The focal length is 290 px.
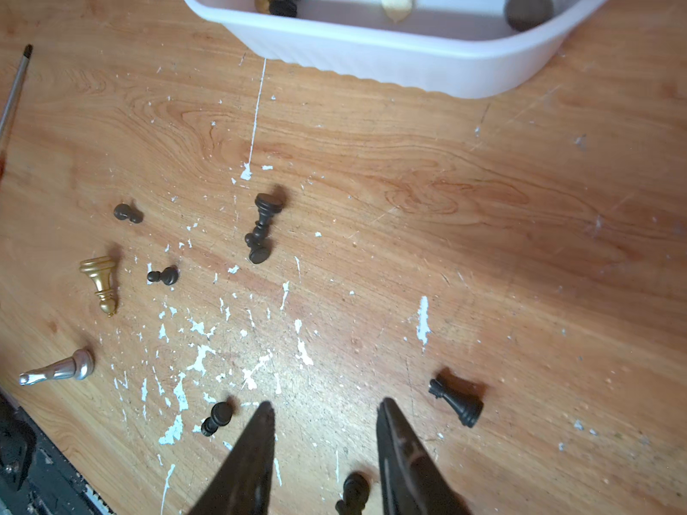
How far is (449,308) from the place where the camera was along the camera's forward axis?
186 mm

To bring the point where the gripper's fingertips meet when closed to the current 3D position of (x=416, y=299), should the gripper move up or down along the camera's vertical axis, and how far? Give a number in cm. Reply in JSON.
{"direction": "up", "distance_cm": 2.3}

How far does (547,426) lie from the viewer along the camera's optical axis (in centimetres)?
16.9

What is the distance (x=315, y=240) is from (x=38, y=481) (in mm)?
459

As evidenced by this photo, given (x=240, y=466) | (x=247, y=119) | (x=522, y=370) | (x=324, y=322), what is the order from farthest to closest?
1. (x=247, y=119)
2. (x=324, y=322)
3. (x=522, y=370)
4. (x=240, y=466)

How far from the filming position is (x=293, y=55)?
0.643 feet

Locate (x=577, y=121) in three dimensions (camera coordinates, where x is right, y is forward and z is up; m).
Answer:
(0.129, 0.166, 0.070)

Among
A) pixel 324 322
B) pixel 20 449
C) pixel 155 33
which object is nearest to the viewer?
pixel 324 322

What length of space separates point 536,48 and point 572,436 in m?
0.181

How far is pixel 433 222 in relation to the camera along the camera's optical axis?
189 millimetres

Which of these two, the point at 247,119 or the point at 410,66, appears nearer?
the point at 410,66

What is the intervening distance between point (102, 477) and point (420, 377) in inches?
13.83

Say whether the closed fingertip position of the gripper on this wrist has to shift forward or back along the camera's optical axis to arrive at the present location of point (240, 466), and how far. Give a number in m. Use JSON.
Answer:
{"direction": "back", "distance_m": 0.029}

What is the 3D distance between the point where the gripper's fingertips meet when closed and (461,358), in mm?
117

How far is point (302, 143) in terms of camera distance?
0.726 ft

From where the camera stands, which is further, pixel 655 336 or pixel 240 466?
pixel 655 336

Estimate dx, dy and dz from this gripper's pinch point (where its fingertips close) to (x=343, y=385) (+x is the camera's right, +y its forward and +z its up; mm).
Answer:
(4, 112, -36)

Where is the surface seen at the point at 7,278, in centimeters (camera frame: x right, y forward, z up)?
(-45.5, 36.4, -2.7)

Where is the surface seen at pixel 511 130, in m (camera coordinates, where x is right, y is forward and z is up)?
(0.099, 0.176, 0.070)

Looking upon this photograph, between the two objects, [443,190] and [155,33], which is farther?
[155,33]

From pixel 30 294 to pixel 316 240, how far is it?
404 mm

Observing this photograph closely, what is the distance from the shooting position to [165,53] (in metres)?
0.271

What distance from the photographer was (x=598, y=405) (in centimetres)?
16.2

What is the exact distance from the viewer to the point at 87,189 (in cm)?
30.9

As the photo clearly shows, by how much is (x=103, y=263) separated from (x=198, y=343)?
0.422 feet

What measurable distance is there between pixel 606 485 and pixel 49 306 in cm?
52.6

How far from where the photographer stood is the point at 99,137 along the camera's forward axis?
0.303 metres
